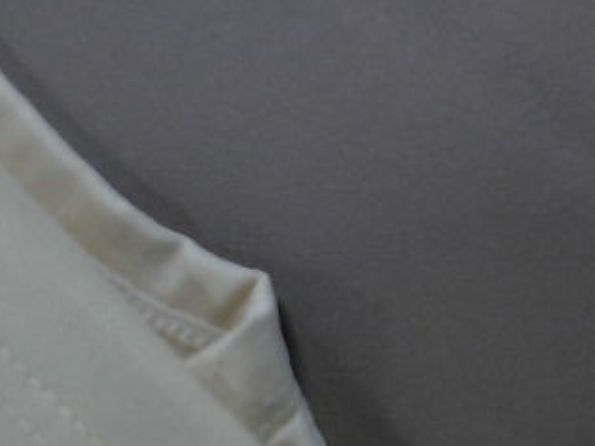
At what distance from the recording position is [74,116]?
0.16 metres

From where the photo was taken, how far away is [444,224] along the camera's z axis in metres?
0.15

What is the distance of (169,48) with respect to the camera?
0.16 m

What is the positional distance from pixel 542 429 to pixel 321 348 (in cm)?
3.9

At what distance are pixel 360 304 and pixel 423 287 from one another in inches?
0.43

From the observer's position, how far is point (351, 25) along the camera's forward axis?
5.98 inches

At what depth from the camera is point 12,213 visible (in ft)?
0.48

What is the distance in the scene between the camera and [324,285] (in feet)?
0.49

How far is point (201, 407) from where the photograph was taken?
0.14 metres

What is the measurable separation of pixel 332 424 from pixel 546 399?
35mm

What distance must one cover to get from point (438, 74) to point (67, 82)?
65 millimetres

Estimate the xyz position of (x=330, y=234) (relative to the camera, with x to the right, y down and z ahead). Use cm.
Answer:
(0.6, 0.2, 14.9)

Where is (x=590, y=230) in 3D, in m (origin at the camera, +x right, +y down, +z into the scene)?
(0.048, 0.001, 0.143)

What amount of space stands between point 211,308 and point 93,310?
0.02 meters

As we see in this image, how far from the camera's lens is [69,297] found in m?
0.14

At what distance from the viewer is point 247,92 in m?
0.15

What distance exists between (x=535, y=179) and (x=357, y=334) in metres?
0.04

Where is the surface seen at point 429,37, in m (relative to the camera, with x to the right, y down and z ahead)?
(0.022, -0.031, 0.150)
